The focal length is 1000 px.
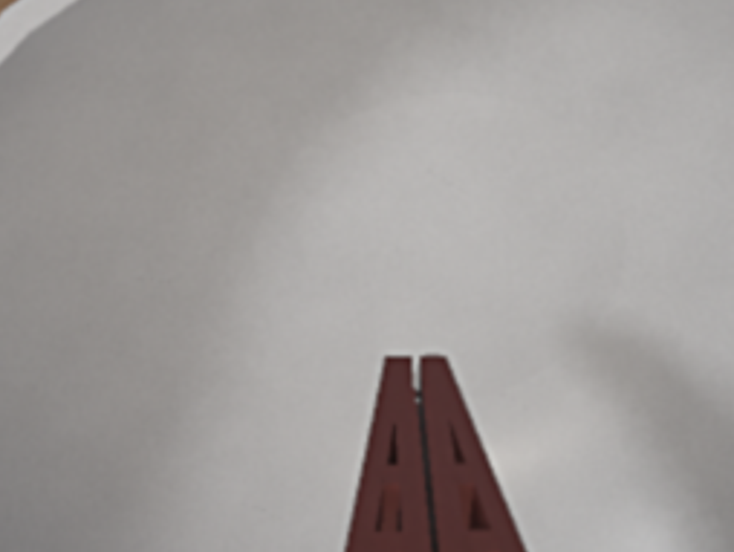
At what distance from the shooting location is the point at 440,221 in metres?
0.175

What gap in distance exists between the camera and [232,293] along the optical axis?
0.596ft

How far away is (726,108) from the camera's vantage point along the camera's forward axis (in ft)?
0.513

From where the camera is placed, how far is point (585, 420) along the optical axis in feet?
0.658

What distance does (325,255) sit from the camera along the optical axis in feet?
0.586

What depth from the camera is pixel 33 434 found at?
167 millimetres

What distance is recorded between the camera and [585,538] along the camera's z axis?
7.93 inches
